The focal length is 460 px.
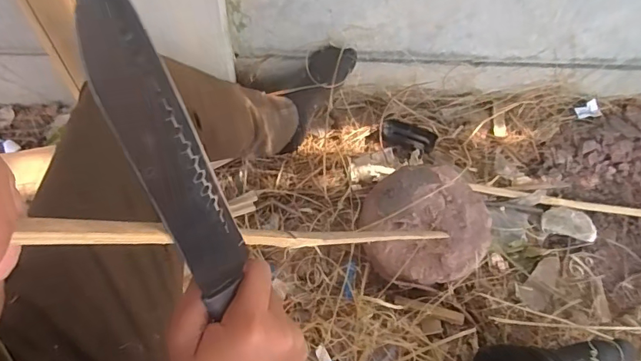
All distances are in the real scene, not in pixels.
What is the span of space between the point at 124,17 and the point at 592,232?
883 millimetres

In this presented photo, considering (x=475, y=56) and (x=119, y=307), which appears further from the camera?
(x=475, y=56)

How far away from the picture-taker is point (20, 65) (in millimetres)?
908

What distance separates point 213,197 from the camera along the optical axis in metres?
0.26

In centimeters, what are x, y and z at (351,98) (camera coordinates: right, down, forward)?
(6.5, -17.4, 101.0)

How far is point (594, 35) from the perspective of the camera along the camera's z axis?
89.4 centimetres

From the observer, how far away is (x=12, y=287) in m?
0.40

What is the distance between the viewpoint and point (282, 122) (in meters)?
0.86

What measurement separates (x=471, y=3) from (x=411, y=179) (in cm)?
33.1

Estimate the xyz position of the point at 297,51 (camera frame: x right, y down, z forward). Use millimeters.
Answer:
(-46, -251, 925)

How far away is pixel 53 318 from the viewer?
39.9cm

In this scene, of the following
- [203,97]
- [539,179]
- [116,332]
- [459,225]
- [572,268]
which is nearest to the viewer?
[116,332]

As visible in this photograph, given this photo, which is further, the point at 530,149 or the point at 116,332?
the point at 530,149

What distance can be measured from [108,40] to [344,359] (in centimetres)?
65.0

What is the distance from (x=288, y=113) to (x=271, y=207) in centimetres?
18.0

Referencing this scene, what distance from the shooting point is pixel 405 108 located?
1004 mm

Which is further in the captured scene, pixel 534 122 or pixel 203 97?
pixel 534 122

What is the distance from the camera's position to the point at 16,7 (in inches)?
31.98

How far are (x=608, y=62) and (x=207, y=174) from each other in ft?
3.20

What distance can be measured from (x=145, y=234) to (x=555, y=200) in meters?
0.86

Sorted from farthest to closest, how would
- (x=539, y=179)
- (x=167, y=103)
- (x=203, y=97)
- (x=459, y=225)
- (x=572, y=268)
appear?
(x=539, y=179) > (x=572, y=268) > (x=459, y=225) > (x=203, y=97) > (x=167, y=103)

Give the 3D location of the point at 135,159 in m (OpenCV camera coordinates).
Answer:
(-0.086, -0.009, 0.210)

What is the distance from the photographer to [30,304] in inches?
15.72
